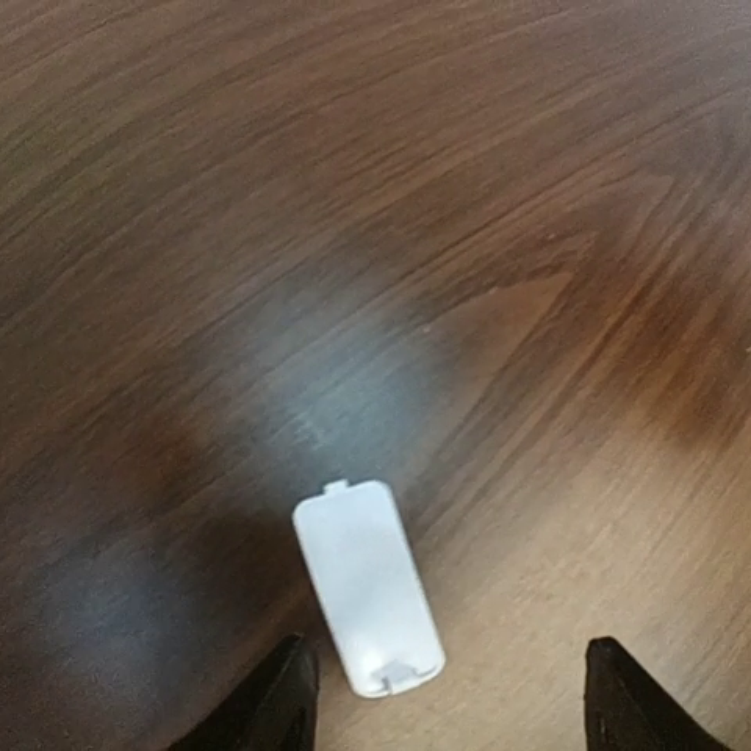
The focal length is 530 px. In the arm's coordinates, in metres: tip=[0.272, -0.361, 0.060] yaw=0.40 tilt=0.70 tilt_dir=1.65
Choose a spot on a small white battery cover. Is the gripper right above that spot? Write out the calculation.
Small white battery cover: pixel (349, 531)
Going straight down, the gripper lands at: (405, 618)
Error right in the picture ~ -0.017 m
Error up in the picture ~ 0.024 m
Picture right, in the arm's axes = (cos(yaw), sin(yaw)) = (cos(0.40), sin(0.40)) = (0.921, 0.389)
Picture up, in the arm's axes = (-sin(yaw), cos(yaw)) = (-0.389, 0.921)
Move = error right * picture right + error up * picture up = -0.017 * (0.921, 0.389) + 0.024 * (-0.389, 0.921) = (-0.025, 0.015) m
Goal = tip + move = (0.272, -0.361) + (-0.025, 0.015) = (0.247, -0.346) m
Distance to move = sqrt((-0.025)**2 + 0.015**2) = 0.029 m
Lined up (within 0.02 m)? 0.029 >= 0.02, so no
